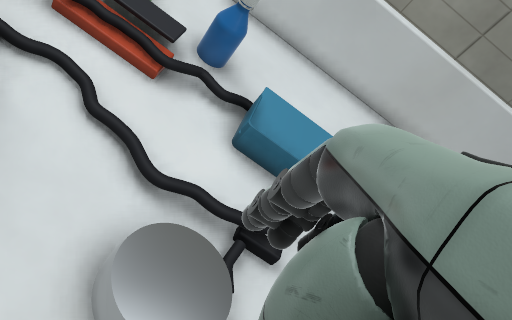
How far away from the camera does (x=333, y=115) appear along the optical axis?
0.82 m

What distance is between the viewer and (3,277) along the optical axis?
1.135ft

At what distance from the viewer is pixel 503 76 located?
125.7 cm

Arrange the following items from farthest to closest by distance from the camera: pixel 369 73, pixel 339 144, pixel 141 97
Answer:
pixel 369 73
pixel 141 97
pixel 339 144

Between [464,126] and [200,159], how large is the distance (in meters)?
0.63

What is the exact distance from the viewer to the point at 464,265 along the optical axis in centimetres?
6.3

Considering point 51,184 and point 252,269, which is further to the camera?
point 252,269

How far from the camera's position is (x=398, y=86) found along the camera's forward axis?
88.9 centimetres

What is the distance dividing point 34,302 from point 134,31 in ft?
1.21

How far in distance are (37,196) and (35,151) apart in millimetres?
52

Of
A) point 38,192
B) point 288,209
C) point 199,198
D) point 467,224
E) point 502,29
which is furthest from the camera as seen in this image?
point 502,29

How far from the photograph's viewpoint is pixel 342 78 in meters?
0.91

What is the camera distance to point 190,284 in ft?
1.25

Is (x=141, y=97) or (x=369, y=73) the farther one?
(x=369, y=73)

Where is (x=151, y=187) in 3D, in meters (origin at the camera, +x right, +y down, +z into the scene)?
(-0.118, 0.031, 0.481)

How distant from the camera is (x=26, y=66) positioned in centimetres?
48.4

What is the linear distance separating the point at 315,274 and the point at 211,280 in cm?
32.4

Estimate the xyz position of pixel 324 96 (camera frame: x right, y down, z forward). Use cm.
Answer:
(13.6, -12.6, 84.9)

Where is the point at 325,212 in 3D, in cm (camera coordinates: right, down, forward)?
(3.3, 2.5, 20.3)

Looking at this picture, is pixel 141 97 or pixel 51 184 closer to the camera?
pixel 51 184

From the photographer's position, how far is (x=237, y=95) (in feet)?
2.10

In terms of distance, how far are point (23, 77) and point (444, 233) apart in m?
0.51

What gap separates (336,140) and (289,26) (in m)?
0.79
